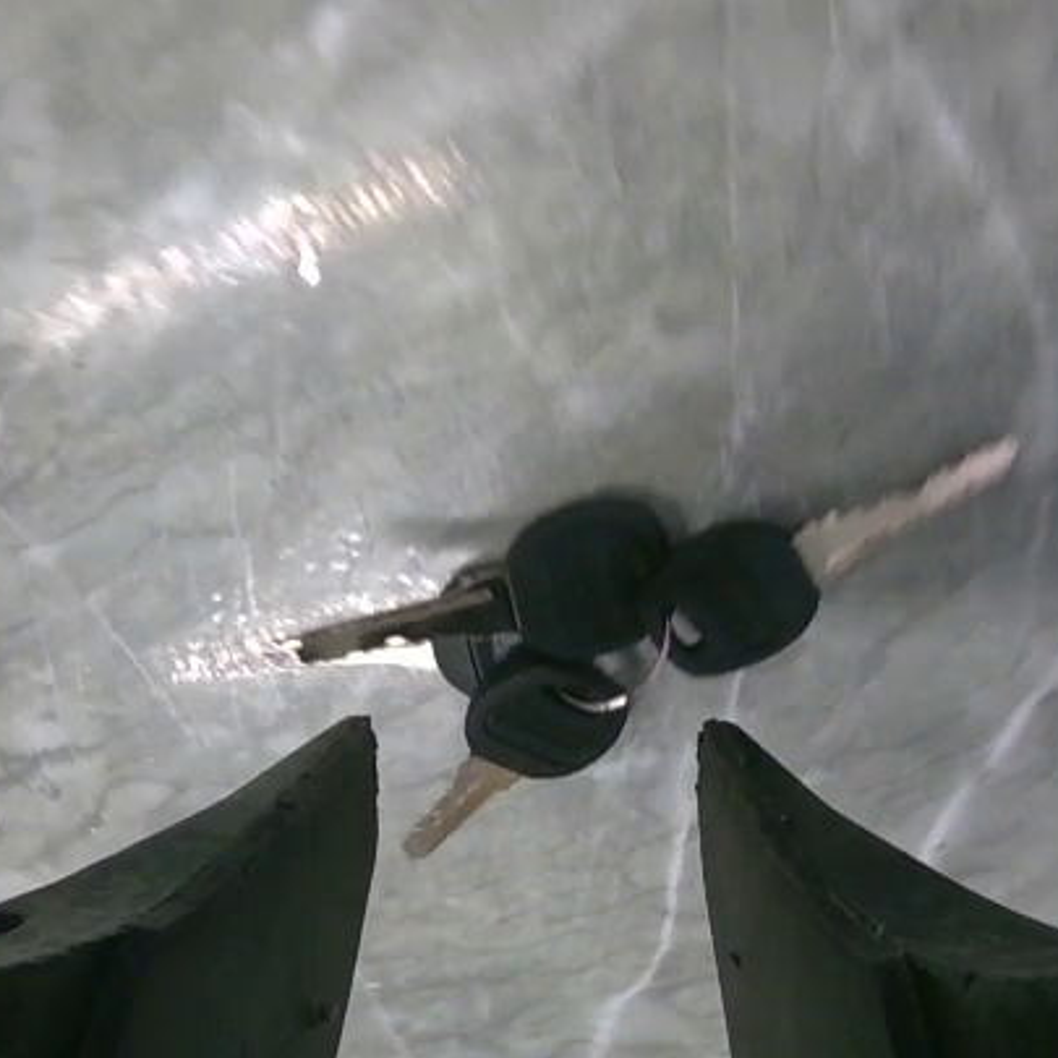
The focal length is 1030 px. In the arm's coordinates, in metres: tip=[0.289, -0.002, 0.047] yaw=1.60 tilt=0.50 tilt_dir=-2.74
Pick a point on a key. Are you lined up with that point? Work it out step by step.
Key: at (547, 714)
Where the gripper would land: (572, 661)
Offset right in the picture ≈ -0.005 m
Offset up in the picture ≈ -0.012 m
Picture right, in the arm's axes = (cos(yaw), sin(yaw)) = (cos(1.60), sin(1.60)) = (-0.029, 1.000)
Picture up, in the arm's axes = (-sin(yaw), cos(yaw)) = (-1.000, -0.029)
Move = offset right · picture right + offset up · picture up = -0.005 · (-0.029, 1.000) + (-0.012) · (-1.000, -0.029) = (0.012, -0.005) m
Goal = tip + move = (0.289, -0.002) + (0.012, -0.005) = (0.301, -0.007) m
Distance to move = √(0.012² + (-0.005)²) = 0.013 m
Lined up (within 0.02 m)? 0.013 < 0.02, so yes
